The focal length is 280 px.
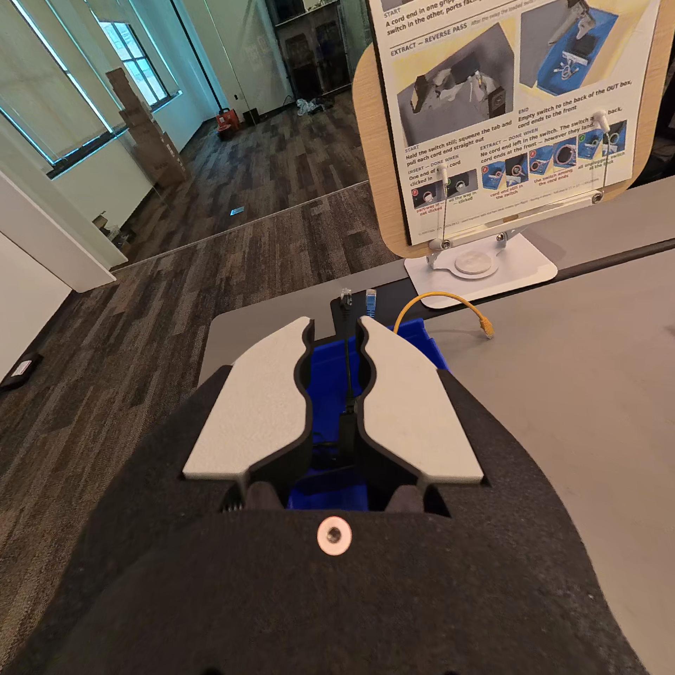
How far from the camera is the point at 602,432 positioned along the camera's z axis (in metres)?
0.32

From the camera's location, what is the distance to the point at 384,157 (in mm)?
341

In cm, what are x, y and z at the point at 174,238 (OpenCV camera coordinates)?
(-174.4, -106.5, 303.7)

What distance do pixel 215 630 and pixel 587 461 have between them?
39.8 centimetres

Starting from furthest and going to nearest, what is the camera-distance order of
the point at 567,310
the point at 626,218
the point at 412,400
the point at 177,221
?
the point at 177,221 > the point at 626,218 > the point at 567,310 > the point at 412,400

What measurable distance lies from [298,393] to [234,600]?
48mm

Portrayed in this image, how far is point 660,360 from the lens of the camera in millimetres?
347

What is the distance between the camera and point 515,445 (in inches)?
2.77

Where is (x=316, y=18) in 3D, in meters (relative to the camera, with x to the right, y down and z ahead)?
(-0.333, -5.168, 4.587)

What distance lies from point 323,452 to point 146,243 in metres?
3.73

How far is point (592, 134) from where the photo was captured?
0.34m

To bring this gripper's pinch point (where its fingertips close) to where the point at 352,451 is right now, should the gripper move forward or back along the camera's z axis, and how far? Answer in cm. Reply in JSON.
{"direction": "forward", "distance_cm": 18.7}

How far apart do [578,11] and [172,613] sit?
1.705 feet

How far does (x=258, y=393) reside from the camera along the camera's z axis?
84 mm

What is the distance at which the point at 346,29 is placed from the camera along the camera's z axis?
461.2 cm

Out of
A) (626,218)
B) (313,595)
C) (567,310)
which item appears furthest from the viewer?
(626,218)

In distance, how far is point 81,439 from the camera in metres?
1.52

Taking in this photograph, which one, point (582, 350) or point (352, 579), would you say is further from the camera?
point (582, 350)

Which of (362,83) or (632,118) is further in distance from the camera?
(632,118)

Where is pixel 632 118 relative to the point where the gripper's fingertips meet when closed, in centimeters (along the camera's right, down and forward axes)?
(34.6, -24.9, 18.8)

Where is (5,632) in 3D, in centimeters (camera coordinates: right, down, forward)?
(-119.6, 106.3, 102.1)

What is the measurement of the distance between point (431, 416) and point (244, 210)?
339.2 centimetres

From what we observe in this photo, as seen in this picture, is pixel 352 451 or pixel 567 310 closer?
pixel 352 451

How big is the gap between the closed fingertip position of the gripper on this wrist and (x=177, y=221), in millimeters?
3982

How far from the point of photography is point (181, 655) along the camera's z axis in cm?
3.7

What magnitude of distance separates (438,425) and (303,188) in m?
3.30

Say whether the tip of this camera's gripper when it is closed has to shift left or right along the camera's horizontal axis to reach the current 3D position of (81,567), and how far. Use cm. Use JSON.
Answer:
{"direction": "left", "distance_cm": 4.3}
